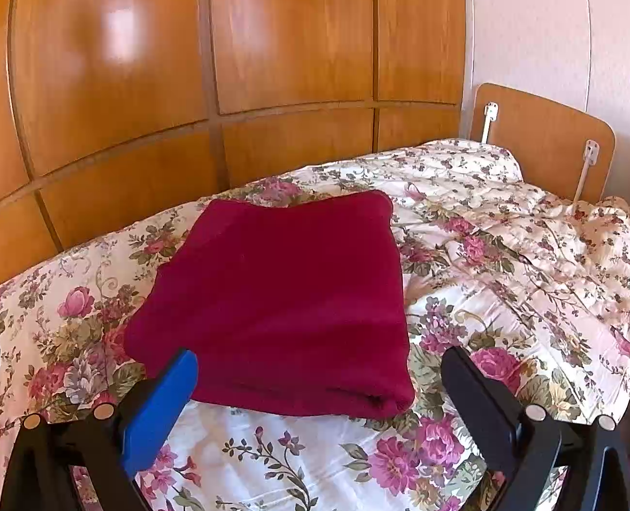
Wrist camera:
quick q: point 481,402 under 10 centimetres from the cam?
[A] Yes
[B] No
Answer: [A] Yes
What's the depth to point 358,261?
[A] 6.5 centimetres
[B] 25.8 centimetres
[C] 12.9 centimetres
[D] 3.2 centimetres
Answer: [B] 25.8 centimetres
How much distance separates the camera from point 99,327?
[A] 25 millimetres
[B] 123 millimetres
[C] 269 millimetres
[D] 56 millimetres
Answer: [C] 269 millimetres
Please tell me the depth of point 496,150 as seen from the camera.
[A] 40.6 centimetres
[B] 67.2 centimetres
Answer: [B] 67.2 centimetres
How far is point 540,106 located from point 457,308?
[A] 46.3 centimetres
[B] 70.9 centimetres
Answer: [B] 70.9 centimetres
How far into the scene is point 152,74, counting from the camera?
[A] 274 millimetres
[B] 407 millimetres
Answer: [B] 407 millimetres
